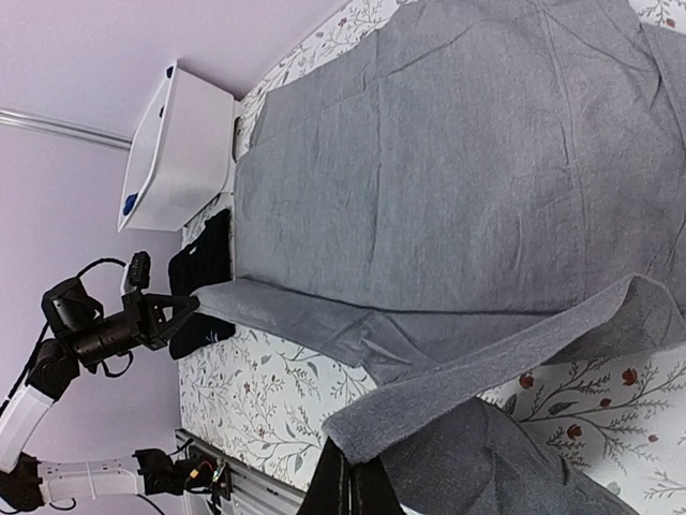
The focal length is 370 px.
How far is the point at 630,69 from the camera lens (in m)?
0.201

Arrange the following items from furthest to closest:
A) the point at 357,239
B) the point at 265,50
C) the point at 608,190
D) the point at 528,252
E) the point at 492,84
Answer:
the point at 265,50, the point at 357,239, the point at 492,84, the point at 528,252, the point at 608,190

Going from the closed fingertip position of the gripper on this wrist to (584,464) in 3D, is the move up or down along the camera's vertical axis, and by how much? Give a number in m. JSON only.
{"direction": "down", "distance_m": 0.100}

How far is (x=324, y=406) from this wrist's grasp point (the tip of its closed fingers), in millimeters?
335

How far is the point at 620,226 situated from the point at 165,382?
0.934 meters

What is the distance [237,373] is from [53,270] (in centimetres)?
52.8

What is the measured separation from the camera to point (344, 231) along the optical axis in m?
0.416

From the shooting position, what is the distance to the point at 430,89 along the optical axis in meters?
0.351

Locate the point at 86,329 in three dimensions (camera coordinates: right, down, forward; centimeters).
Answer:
(-36.2, 10.4, 41.7)

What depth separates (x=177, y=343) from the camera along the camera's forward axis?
0.732 meters

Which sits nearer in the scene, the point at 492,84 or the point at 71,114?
the point at 492,84

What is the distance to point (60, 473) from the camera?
1.315 feet

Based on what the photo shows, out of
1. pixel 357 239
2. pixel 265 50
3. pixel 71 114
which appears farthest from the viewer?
pixel 71 114

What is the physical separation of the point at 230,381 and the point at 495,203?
0.503m

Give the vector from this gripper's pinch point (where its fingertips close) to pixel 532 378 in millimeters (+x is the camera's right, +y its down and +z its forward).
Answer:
(141, 41, 149)

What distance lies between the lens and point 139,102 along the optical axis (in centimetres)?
70.4

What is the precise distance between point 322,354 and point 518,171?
0.273 metres

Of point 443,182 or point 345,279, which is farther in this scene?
point 345,279

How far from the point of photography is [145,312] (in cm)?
45.0

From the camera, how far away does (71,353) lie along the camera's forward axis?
400 mm

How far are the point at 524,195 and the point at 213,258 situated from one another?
53.9 centimetres

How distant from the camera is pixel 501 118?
11.39 inches

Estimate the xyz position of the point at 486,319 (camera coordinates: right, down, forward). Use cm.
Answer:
(11.5, 5.2, 27.9)

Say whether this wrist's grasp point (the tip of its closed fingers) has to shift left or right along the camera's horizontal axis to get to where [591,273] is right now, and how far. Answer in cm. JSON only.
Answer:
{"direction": "right", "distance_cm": 17.6}

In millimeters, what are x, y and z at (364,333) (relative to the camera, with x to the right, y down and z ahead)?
(20, 77, 358)

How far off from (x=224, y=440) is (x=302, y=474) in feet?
0.785
